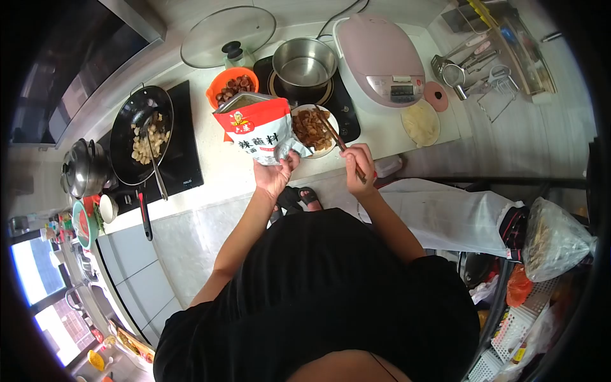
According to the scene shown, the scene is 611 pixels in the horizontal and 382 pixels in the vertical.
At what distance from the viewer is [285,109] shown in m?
0.331

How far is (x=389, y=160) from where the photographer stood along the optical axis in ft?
4.000

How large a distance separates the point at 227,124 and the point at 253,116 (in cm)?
5.8

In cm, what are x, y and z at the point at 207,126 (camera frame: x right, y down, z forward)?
(-36.0, -22.8, 64.0)

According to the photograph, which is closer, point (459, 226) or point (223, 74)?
point (459, 226)

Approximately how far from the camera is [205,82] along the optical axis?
628mm

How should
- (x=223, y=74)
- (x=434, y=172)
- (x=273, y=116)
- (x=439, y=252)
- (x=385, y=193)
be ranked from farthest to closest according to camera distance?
(x=434, y=172) > (x=385, y=193) > (x=223, y=74) > (x=439, y=252) > (x=273, y=116)

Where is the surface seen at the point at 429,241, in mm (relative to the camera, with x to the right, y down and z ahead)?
(383, 165, 493)

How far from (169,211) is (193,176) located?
205 mm

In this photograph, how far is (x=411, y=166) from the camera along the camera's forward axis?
1232mm

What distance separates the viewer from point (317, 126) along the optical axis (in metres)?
0.602

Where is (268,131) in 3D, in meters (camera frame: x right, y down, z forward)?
(-0.068, -0.106, 0.355)

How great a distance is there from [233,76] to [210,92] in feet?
0.357

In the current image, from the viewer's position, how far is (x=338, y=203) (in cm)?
147.0

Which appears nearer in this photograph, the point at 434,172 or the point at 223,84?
the point at 223,84

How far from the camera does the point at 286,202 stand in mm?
1426

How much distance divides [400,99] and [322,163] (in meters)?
0.339

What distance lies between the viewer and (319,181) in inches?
56.74

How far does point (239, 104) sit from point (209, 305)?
377 mm

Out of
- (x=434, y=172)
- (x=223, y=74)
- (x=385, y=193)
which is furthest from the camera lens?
(x=434, y=172)

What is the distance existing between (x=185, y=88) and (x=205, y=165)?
14.08 inches

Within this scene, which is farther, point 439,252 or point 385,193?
point 385,193

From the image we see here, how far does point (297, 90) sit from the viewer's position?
617 mm
